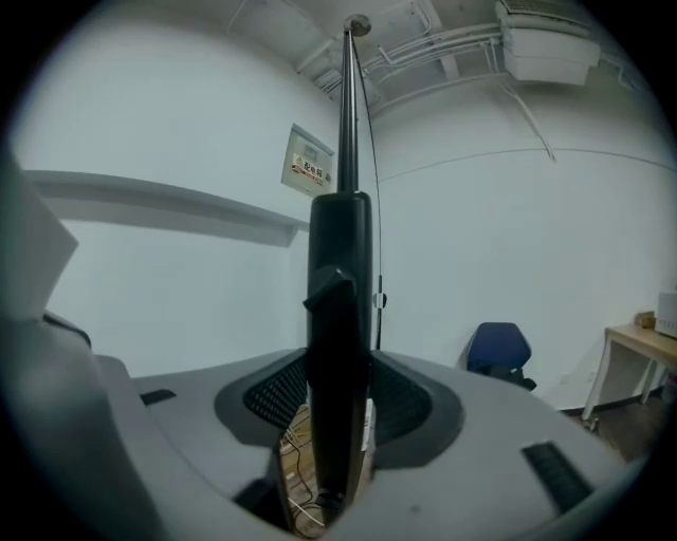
**Question:** What's the depth of pixel [299, 156] in this frame, in centimeters?
**Answer:** about 100.4 centimetres

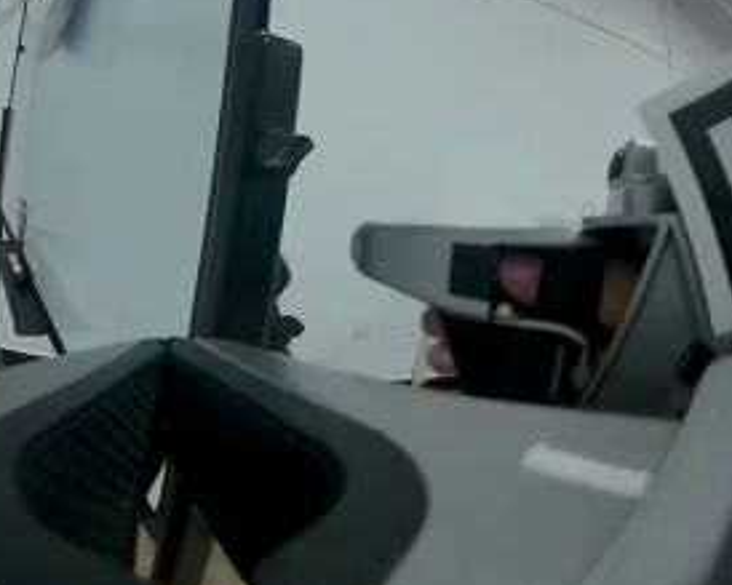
**Question:** What's the depth of pixel [340, 73] in this frame, in centimeters?
**Answer:** about 168.9 centimetres

